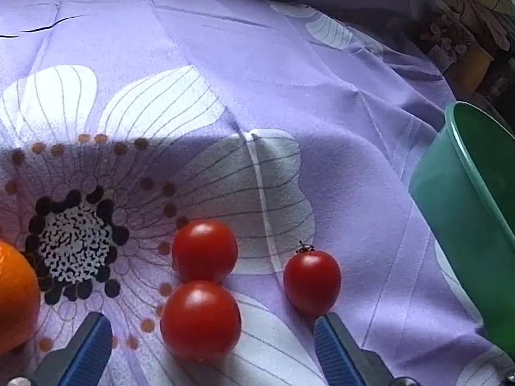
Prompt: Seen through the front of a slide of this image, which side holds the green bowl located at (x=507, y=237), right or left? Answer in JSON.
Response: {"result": "right"}

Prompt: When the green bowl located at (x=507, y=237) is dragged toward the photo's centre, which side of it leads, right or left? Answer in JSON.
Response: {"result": "left"}

